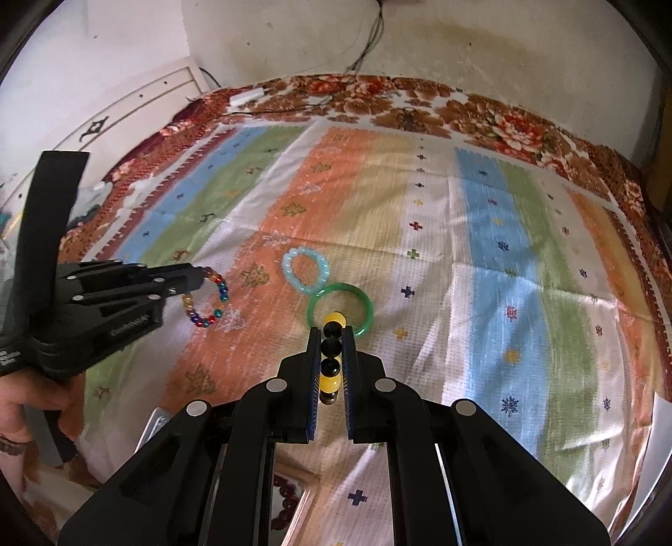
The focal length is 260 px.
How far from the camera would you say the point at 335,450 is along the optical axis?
191 millimetres

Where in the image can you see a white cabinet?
(139, 109)

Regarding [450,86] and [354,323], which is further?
[450,86]

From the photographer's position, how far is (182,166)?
1.778ft

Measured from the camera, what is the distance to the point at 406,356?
0.248m

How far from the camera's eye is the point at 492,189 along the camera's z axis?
1.384 ft

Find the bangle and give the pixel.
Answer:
(341, 310)

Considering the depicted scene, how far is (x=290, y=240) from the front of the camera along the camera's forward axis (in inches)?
14.02

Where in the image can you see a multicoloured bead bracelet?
(206, 302)

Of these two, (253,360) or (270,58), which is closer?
(253,360)

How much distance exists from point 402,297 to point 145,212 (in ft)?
1.726

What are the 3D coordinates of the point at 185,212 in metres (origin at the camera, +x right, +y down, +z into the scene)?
(-0.279, -0.116, 0.414)

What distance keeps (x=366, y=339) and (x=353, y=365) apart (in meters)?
0.182

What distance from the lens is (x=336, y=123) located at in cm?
60.9

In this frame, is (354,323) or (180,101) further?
(180,101)

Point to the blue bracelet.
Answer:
(305,270)

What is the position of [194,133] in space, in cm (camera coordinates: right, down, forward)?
(-46.9, -47.2, 67.4)

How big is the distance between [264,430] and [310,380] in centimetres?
2.7

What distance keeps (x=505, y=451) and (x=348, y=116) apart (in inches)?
30.71

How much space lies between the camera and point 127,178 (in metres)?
0.542

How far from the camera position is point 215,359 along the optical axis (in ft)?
0.826
